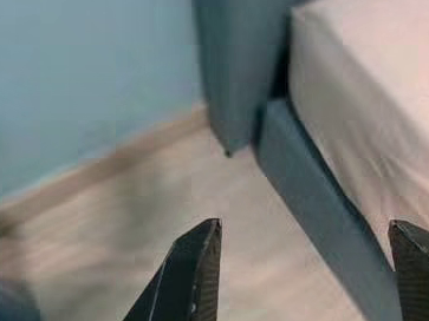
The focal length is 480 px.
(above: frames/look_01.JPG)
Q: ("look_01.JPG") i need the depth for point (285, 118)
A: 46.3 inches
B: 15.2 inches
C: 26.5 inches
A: C
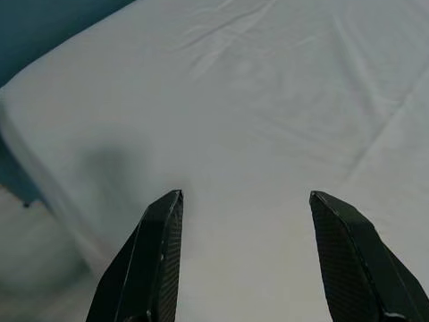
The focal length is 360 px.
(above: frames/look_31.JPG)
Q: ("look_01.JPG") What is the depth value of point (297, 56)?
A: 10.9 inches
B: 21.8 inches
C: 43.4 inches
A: B
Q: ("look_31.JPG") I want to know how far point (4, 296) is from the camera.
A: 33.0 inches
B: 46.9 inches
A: A
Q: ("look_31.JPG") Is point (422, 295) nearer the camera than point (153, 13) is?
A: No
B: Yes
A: B
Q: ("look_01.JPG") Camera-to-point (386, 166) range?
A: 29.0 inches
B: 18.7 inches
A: B
